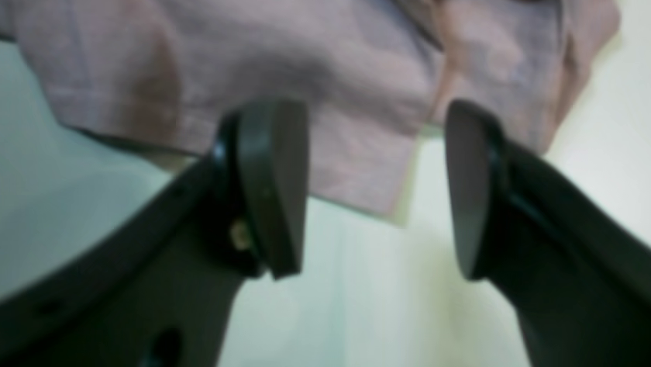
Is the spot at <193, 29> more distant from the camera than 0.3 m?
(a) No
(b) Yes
a
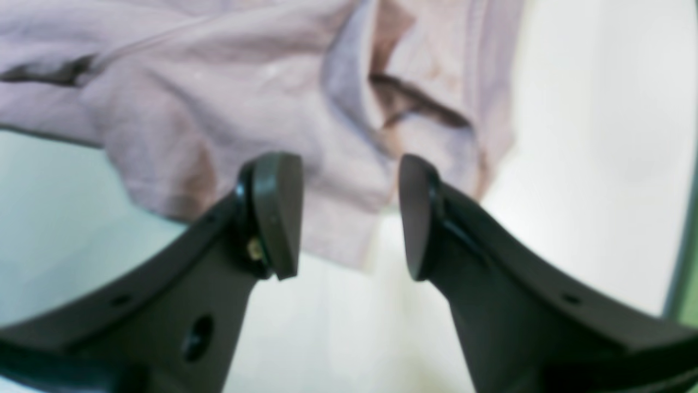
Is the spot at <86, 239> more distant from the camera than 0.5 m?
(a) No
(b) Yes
a
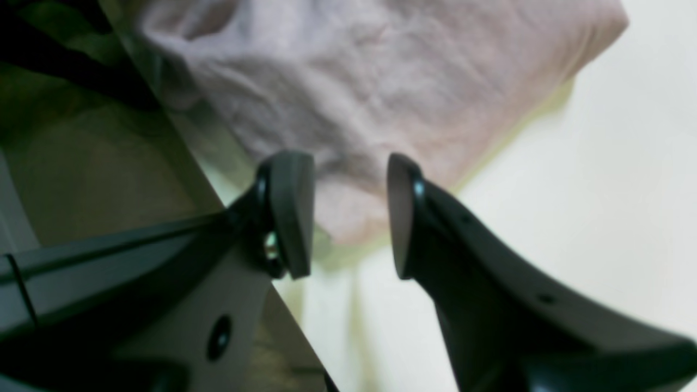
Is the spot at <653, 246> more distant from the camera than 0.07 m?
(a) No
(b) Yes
b
